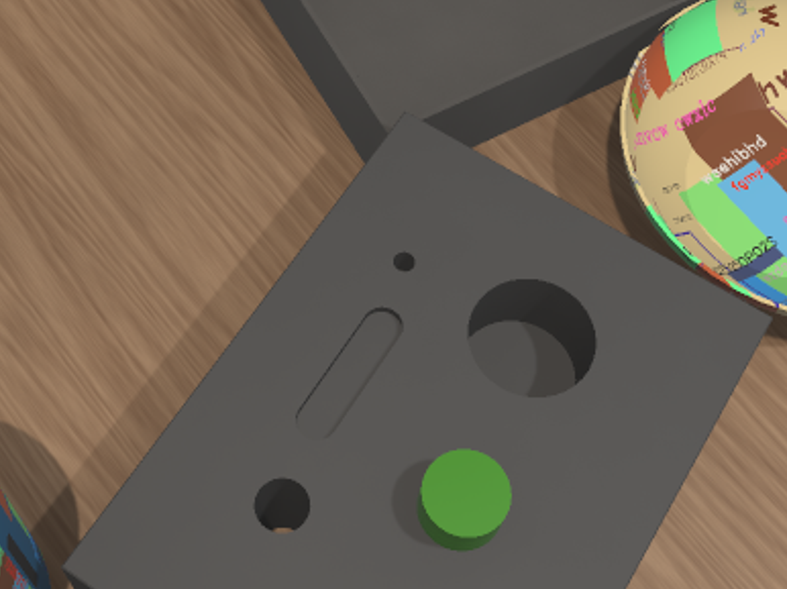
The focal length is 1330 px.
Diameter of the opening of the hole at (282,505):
0.6 inches
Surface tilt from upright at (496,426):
90 degrees
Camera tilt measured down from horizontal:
65 degrees
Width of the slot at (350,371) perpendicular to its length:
0.5 inches
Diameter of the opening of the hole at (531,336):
1.4 inches
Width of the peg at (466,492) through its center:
0.9 inches
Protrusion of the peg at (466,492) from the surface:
0.5 inches
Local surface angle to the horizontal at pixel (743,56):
43 degrees
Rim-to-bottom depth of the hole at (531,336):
1.2 inches
